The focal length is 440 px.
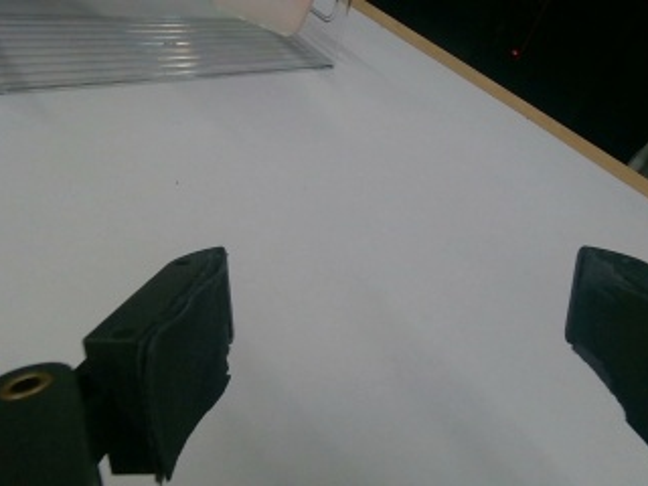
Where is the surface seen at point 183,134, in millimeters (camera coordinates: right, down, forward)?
(-81, -63, 262)

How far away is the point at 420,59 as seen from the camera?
0.446m

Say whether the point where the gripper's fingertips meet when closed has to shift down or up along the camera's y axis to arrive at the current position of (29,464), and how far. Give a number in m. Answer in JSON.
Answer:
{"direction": "down", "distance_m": 0.017}

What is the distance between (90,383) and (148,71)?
0.282 metres

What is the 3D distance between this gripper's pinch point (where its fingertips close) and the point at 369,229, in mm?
130

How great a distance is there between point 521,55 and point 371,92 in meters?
1.762

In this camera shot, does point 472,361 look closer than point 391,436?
No

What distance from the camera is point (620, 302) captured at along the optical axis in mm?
74

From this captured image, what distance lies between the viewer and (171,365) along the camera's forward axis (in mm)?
69

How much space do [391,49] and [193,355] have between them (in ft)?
1.441

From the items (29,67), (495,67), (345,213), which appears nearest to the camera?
(345,213)

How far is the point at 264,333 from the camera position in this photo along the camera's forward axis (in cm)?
18.0

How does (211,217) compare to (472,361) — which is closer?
(472,361)

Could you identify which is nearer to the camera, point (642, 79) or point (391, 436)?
point (391, 436)

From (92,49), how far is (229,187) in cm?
15.7

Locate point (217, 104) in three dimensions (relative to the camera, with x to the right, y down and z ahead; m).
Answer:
(-0.068, -0.090, 0.293)

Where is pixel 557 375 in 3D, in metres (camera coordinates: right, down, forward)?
(0.110, 0.062, 0.197)

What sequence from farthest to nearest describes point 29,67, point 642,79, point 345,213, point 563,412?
point 642,79 → point 29,67 → point 345,213 → point 563,412

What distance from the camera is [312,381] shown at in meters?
0.169

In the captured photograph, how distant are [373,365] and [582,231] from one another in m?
0.199

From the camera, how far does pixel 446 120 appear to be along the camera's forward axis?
36.1cm

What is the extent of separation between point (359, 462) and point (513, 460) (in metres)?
0.062

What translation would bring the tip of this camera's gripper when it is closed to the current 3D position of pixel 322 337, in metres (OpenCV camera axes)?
(-0.018, 0.033, 0.073)

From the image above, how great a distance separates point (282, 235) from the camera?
8.73 inches

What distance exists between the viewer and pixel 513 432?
17.2 cm

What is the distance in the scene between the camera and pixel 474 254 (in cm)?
24.6

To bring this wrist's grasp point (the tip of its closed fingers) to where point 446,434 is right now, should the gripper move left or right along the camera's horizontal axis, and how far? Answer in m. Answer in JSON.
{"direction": "right", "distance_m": 0.029}
